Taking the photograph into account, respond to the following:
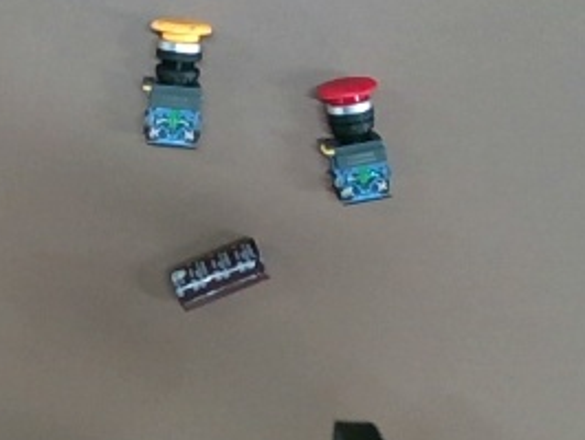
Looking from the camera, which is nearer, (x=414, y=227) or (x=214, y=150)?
(x=214, y=150)

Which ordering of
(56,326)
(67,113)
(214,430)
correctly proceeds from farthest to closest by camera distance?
(214,430), (56,326), (67,113)

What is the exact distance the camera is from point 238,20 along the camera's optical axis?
553mm

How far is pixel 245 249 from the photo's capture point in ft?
1.868

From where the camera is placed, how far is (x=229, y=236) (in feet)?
1.934

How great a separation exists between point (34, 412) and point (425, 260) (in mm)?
295

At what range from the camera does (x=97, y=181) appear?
0.565 meters

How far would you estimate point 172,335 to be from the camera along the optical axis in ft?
1.973

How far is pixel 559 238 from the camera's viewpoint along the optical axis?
0.628 meters

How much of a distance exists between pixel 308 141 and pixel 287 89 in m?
0.039

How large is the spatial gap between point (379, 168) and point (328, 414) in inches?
7.41

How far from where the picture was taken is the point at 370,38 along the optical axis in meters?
0.570

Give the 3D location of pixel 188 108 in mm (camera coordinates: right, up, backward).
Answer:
(-66, 71, -536)

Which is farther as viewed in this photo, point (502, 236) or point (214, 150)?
point (502, 236)

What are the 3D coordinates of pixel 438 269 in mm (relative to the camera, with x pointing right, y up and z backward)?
(98, -33, -620)

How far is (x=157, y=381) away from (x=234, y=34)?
0.817ft

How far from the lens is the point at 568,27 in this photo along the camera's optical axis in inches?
23.25

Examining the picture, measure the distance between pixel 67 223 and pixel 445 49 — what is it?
27.9 cm

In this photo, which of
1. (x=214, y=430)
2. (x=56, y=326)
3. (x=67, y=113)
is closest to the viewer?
(x=67, y=113)

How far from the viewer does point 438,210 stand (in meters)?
0.609

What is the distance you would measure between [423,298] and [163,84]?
0.779ft

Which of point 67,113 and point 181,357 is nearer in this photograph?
point 67,113

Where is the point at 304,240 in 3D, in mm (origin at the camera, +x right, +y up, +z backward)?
(7, -13, -599)
